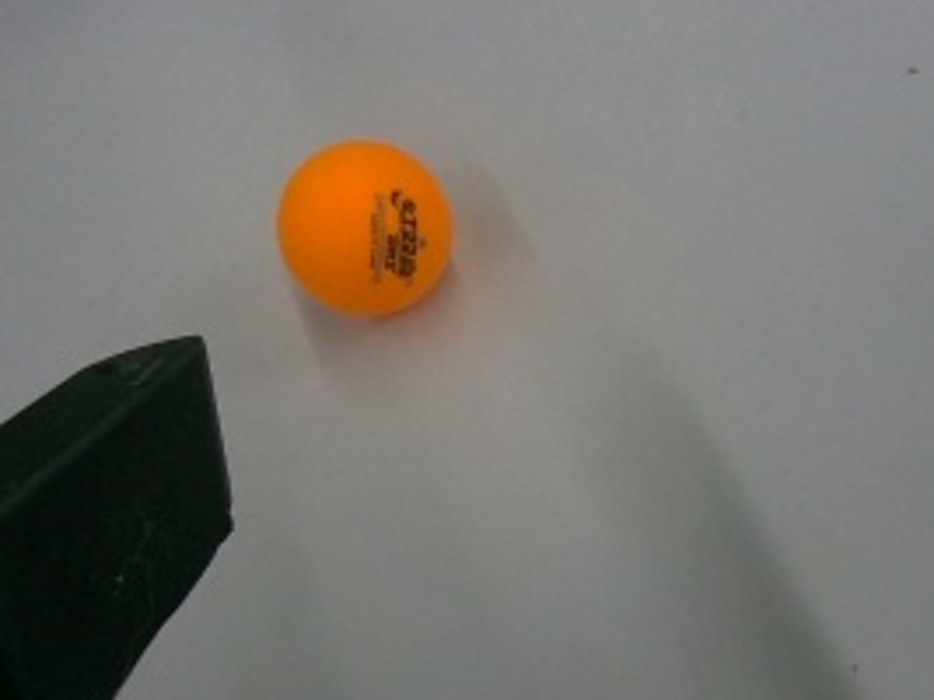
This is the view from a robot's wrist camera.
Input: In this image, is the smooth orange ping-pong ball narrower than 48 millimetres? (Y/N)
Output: Y
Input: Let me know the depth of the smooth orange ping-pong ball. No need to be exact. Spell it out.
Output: one hundred sixty millimetres
